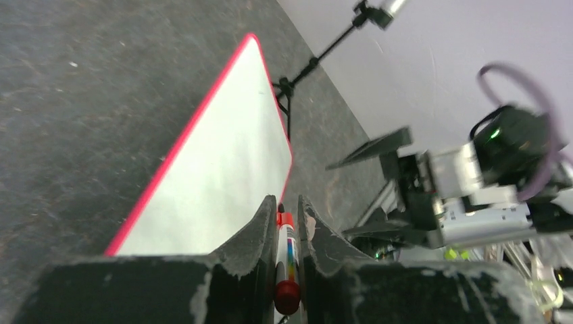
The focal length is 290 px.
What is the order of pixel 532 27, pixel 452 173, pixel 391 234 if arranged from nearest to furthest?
1. pixel 452 173
2. pixel 391 234
3. pixel 532 27

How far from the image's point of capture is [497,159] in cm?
30.4

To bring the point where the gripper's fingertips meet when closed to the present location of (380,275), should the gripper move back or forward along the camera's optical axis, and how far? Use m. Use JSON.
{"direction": "back", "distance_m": 0.116}

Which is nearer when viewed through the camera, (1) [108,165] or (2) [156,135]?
(1) [108,165]

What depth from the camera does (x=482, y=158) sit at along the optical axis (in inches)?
12.47

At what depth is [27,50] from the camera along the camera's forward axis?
1.424 ft

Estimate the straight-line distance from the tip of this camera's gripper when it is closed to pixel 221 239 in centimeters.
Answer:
24.5

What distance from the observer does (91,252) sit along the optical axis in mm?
389

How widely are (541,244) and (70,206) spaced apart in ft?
5.623

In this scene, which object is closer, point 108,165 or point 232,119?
point 232,119

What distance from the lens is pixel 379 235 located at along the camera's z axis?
0.372m

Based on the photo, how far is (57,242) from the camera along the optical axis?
1.220 feet

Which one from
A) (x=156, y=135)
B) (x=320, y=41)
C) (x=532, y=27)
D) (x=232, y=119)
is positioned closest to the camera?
(x=232, y=119)

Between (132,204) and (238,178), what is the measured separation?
0.583ft

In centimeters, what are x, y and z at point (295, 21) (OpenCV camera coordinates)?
(1.4, -45.7, 93.7)

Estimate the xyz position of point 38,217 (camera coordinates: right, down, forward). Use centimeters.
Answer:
(-32.4, 6.9, 37.0)

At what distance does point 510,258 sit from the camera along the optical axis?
1.206 meters

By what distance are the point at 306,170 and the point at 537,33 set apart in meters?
0.578

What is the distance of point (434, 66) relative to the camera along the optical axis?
762 mm

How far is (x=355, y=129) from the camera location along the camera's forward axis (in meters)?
0.899

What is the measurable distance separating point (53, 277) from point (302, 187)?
2.092ft

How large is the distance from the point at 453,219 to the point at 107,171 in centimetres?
63.2

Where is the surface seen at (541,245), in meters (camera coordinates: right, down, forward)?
(1.128, 0.371, 1.303)

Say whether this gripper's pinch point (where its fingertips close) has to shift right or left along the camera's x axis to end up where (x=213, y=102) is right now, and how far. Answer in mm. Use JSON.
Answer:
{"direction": "left", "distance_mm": 88}

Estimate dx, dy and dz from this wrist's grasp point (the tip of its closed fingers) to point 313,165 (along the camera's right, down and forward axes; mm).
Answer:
(56, -14, 571)

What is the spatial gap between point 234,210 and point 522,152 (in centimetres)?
33.3
